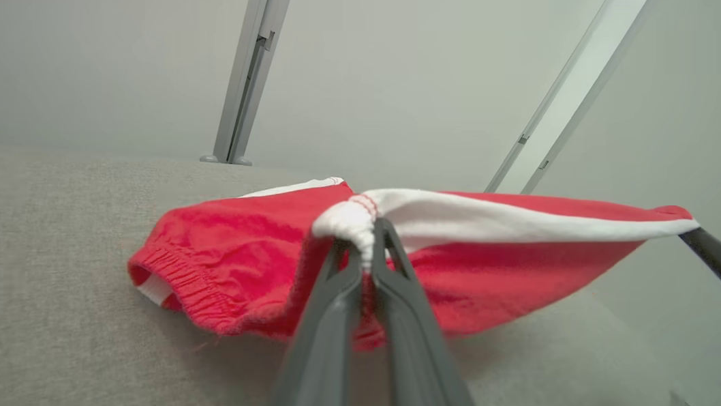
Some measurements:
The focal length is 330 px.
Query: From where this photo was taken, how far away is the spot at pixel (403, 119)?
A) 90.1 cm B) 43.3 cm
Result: A
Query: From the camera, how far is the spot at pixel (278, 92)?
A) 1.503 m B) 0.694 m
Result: B
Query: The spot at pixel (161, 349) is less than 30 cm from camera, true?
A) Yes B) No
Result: A
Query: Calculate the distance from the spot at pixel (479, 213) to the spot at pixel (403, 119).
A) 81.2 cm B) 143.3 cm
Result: A
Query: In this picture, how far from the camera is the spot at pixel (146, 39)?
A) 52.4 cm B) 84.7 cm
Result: A
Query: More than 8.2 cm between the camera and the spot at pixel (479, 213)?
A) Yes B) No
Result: A
